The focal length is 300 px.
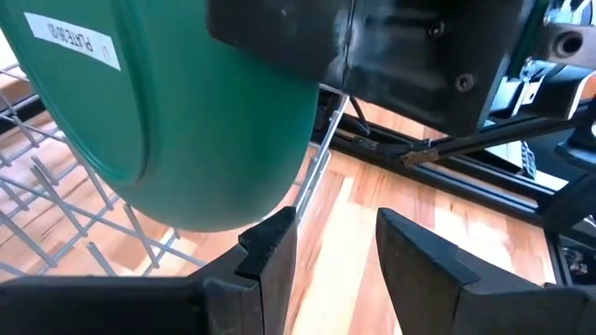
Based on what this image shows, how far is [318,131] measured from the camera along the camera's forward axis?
439mm

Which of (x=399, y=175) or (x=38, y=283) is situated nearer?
(x=38, y=283)

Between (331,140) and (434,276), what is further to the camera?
(331,140)

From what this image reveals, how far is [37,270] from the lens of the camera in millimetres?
288

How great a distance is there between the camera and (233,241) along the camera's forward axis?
1.130ft

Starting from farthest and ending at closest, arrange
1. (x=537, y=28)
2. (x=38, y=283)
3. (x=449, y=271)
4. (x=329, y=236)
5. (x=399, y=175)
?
(x=399, y=175)
(x=329, y=236)
(x=537, y=28)
(x=449, y=271)
(x=38, y=283)

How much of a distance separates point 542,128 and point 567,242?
195 millimetres

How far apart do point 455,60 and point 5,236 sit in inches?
16.51

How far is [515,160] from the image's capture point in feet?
1.560

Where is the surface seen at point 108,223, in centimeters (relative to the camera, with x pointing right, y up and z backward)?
(-21.1, -5.9, -32.8)

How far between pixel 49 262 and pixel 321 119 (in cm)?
34.7

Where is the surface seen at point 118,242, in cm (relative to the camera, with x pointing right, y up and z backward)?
(-19.4, -7.7, -32.0)

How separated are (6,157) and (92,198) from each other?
127mm

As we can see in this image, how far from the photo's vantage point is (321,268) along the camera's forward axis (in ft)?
1.113

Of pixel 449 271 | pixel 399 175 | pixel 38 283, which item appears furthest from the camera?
pixel 399 175

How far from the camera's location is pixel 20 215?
0.320 metres

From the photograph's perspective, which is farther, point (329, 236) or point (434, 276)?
point (329, 236)

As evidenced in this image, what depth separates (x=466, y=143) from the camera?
1.292ft

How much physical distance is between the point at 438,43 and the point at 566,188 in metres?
0.455

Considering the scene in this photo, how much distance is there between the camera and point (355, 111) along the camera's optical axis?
500 millimetres

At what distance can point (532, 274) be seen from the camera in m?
0.376

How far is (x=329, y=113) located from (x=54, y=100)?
0.320 metres

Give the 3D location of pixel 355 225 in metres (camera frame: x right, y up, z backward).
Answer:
(0.070, -0.071, -0.385)
